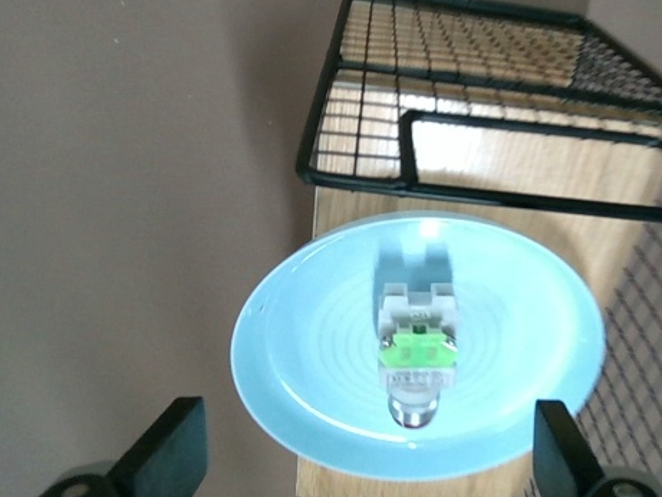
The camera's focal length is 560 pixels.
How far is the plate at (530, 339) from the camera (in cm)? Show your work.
True span ≈ 18.0 cm
Edges: (231, 346), (603, 346)
Span in pixels = 603 − 231 = 372 px
Distance = focal length × true span ÷ span in pixels = 560 × 18.0 ÷ 372 = 27.1 cm
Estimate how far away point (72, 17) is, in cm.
35.4
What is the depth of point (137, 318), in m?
0.491
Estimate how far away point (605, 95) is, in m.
0.235
